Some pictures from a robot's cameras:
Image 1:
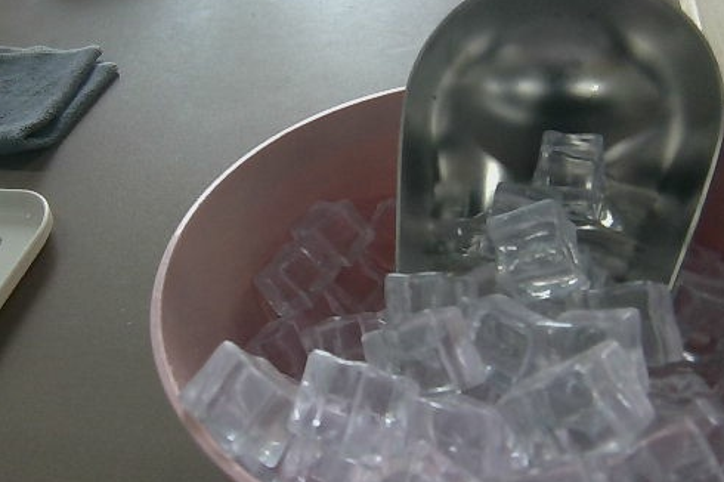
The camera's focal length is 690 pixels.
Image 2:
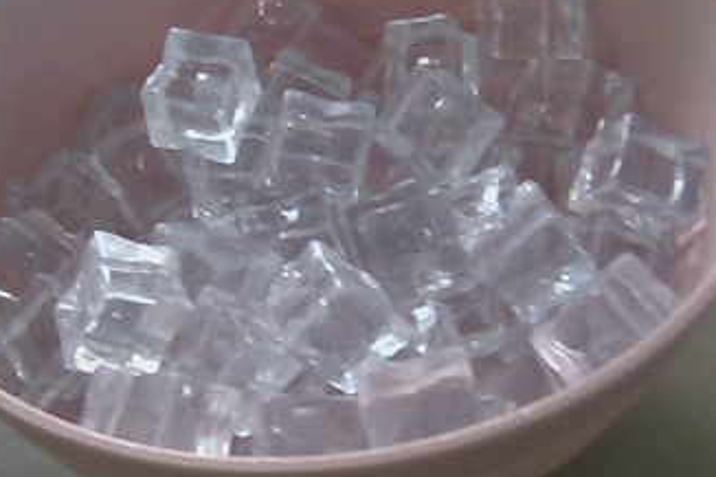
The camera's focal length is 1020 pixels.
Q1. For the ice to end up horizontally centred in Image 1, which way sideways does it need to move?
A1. left

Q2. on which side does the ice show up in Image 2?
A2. left

